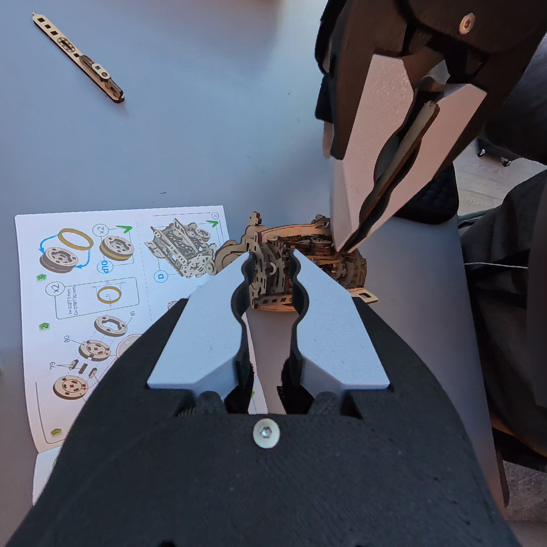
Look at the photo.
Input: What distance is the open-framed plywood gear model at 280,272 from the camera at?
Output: 15.4 cm
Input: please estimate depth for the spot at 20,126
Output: 16.6 cm
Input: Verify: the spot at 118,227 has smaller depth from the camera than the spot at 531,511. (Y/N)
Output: Y
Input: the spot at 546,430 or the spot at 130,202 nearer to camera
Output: the spot at 130,202
